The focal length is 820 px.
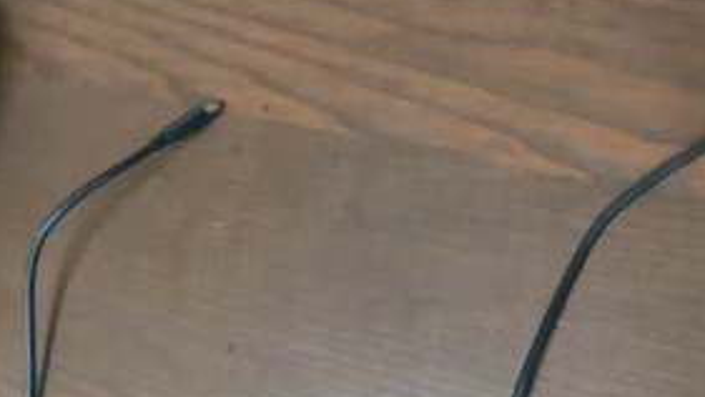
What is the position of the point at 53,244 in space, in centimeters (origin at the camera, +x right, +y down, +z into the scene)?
(-14.6, 2.4, 41.3)

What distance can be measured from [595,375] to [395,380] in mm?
83

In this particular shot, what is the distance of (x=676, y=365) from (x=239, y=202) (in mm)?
203

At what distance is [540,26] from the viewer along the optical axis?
352mm

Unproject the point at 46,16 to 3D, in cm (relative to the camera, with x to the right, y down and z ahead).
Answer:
(-15.7, -9.2, 44.8)

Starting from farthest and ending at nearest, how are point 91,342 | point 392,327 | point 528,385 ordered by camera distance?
point 91,342 → point 392,327 → point 528,385

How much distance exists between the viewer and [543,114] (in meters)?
0.342

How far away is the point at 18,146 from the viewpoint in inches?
17.09

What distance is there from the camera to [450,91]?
1.177 ft

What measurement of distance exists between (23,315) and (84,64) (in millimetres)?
129

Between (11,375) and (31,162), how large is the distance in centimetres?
10.7

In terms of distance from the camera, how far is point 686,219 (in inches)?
12.24

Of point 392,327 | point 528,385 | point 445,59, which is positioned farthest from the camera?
point 445,59

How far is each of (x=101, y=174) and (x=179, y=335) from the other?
90 mm

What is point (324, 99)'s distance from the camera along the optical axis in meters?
0.379

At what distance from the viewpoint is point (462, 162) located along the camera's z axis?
0.349 meters

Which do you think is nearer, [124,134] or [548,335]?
[548,335]

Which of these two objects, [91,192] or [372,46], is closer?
[372,46]

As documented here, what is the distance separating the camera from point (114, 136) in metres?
0.415

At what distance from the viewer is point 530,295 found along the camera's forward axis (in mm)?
325

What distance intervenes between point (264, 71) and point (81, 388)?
0.563 ft

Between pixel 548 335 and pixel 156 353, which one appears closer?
pixel 548 335

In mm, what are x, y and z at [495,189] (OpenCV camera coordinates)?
(60, -3, 341)
